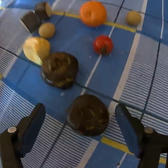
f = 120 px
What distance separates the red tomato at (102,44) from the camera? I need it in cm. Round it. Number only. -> 15
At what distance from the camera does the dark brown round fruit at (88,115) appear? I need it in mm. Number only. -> 116
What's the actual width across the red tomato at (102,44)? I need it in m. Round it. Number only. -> 0.03
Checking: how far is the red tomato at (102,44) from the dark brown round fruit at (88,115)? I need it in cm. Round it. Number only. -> 9
